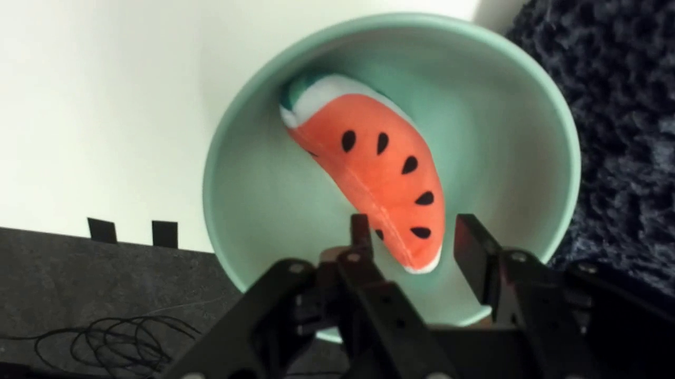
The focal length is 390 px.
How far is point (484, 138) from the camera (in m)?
0.21
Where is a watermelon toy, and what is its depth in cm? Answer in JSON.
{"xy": [380, 158], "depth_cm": 19.3}
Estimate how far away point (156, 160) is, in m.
0.25
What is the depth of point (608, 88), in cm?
16.7
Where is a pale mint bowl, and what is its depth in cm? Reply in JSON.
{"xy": [227, 158], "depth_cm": 16.8}
